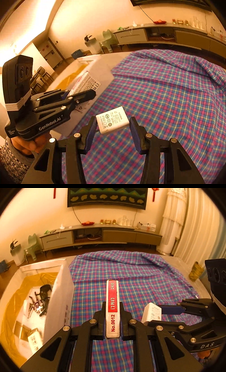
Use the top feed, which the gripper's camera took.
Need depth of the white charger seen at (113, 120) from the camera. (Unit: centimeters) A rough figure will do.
The camera is 12 centimeters from the white charger seen at (113, 120).
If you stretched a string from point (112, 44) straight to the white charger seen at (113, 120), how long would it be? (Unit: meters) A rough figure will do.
Just about 2.11 meters.
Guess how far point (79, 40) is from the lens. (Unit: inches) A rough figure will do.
That's 96 inches.
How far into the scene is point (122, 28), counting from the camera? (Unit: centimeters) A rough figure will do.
Roughly 136 centimeters.
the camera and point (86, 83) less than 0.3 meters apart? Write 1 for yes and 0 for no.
1
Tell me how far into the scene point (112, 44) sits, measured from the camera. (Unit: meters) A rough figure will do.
The depth is 1.80 meters.
